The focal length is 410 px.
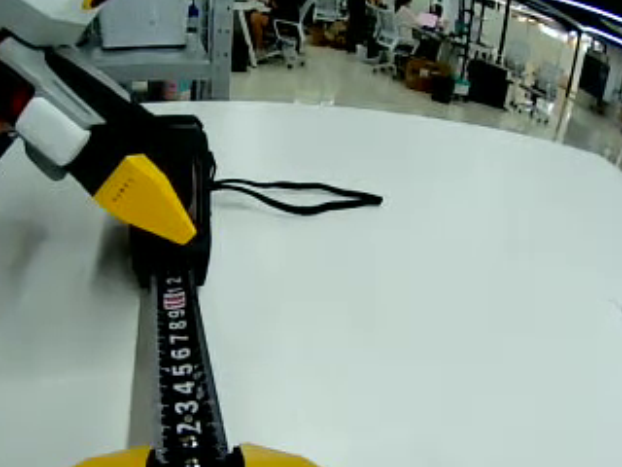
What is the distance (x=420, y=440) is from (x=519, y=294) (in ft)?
0.538

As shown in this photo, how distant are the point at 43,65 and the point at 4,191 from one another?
0.180 m

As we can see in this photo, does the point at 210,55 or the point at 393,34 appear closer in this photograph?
the point at 210,55

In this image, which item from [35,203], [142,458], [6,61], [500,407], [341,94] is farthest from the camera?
[341,94]

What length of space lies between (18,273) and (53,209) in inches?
3.12

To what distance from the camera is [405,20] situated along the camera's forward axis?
4554mm

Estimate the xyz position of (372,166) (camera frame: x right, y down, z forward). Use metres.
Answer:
(0.066, -0.069, 0.424)

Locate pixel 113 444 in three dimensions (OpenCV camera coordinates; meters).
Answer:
(-0.078, 0.089, 0.140)

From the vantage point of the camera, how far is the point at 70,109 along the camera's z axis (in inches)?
6.14

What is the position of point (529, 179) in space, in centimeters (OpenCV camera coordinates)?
(30.9, -7.4, 51.2)

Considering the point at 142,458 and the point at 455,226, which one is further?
the point at 455,226

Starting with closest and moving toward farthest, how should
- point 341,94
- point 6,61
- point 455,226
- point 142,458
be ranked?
1. point 142,458
2. point 6,61
3. point 455,226
4. point 341,94

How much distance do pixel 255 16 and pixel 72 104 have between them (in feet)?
14.023

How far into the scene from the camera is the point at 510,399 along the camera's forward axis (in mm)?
203

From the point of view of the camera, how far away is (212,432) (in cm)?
11.5

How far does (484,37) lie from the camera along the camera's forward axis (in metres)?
5.099

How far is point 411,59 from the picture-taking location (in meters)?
4.312

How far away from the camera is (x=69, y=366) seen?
165 millimetres

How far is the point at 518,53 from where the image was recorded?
4.880m

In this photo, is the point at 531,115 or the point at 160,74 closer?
the point at 160,74

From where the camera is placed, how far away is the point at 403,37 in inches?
179.61

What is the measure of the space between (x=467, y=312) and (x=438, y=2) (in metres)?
6.357

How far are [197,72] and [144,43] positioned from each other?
0.257 metres
